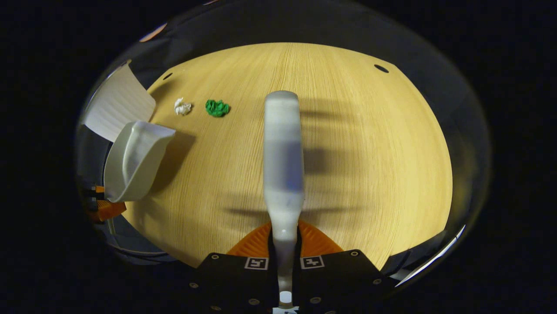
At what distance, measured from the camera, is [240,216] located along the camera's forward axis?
0.511 ft

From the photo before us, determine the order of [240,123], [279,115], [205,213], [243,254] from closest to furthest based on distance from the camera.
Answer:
[243,254], [279,115], [205,213], [240,123]

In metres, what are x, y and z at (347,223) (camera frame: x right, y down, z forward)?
(0.086, 0.090, 0.144)

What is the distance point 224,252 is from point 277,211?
12.7 cm

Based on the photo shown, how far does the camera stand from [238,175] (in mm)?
173

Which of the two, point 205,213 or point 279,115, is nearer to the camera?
point 279,115

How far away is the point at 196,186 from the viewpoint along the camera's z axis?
0.565 ft

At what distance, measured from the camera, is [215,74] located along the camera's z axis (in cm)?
25.6

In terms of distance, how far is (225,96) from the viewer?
0.22 metres

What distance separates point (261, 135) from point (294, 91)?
0.364 ft

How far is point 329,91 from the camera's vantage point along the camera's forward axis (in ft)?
0.69

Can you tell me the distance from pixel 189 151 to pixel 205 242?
0.16 meters

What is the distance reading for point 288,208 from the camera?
0.336 ft

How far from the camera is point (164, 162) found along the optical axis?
7.46 inches

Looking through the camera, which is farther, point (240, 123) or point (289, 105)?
point (240, 123)

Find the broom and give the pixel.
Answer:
(283, 148)

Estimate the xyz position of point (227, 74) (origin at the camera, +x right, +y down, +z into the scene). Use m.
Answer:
(-0.118, -0.224, 0.248)

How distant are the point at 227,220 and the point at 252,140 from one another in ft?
0.41
